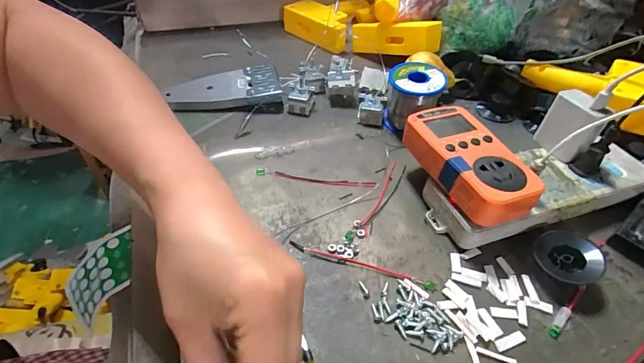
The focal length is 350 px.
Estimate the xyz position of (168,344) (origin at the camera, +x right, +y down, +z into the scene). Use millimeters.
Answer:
(-111, 118, 253)

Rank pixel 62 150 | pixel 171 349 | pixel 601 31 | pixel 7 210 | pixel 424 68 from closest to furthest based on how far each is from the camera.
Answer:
pixel 171 349 → pixel 424 68 → pixel 601 31 → pixel 7 210 → pixel 62 150

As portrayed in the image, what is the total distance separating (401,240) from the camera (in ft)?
1.045

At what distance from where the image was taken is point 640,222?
12.82 inches

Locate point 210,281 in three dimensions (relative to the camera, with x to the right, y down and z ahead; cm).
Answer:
(-5.0, 4.4, 15.6)

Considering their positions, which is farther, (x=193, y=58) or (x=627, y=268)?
(x=193, y=58)

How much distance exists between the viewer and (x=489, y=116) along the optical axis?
46.1 cm

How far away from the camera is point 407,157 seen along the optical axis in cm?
39.8

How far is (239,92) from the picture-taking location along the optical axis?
0.449 metres

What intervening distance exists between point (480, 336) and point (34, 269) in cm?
113.6

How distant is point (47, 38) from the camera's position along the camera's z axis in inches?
8.95

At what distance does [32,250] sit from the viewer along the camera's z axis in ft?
3.748

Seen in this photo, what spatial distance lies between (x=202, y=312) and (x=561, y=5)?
2.062 ft

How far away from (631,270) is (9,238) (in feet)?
5.231

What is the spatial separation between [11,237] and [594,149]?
5.185ft

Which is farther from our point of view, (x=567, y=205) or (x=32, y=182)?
(x=32, y=182)

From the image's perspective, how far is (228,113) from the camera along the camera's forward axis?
0.440 meters

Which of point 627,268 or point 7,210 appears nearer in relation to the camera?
point 627,268

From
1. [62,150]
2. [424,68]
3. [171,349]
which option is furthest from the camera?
[62,150]

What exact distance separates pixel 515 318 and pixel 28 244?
145.1 cm

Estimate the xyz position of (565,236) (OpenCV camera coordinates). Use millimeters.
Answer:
(208, 47, 298)

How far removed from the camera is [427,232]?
12.78 inches

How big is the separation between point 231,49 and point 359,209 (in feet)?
1.236
